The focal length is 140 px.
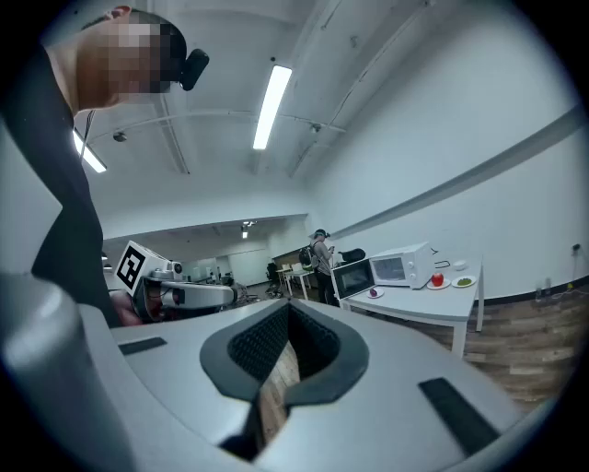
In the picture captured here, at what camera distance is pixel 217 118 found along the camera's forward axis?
166.2 centimetres

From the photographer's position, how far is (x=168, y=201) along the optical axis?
7.501ft

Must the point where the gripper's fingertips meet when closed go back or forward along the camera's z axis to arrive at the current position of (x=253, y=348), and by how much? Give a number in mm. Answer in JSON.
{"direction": "back", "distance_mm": 41}

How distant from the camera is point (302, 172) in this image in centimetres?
339.3

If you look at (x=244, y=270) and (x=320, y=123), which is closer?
(x=320, y=123)

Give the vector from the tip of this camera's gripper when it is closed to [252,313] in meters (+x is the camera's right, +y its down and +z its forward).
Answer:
(-0.019, -0.001, -0.025)

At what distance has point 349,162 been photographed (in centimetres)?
222.8

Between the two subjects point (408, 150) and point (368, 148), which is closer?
point (408, 150)

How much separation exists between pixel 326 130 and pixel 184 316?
286.5cm

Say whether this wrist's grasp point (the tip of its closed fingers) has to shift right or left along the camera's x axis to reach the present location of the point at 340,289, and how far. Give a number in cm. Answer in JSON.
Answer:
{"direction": "right", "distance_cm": 38.3}

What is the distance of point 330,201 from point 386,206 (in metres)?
1.266

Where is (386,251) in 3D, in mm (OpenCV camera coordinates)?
(852, 164, 1124)

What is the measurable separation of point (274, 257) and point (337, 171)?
12.897 feet

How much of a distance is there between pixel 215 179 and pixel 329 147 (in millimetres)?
2544

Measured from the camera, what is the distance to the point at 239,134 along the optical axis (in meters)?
2.107

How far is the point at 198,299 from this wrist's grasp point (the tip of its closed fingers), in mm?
125

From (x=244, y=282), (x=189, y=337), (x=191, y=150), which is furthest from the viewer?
(x=244, y=282)

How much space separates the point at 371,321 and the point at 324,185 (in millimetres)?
3174

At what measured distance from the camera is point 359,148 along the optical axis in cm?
196.4

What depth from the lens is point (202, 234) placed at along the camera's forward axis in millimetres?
4649

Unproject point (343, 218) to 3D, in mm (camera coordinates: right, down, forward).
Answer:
(1001, -298, 2622)

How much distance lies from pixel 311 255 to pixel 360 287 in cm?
151.3

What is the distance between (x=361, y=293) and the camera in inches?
39.20

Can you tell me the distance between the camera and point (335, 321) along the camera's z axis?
73mm

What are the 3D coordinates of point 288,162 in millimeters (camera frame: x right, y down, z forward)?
(-100, -1714, 3168)

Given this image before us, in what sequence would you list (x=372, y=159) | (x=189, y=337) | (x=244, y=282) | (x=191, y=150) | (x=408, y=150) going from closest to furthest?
(x=189, y=337) → (x=408, y=150) → (x=372, y=159) → (x=191, y=150) → (x=244, y=282)

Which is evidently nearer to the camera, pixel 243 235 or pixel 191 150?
pixel 191 150
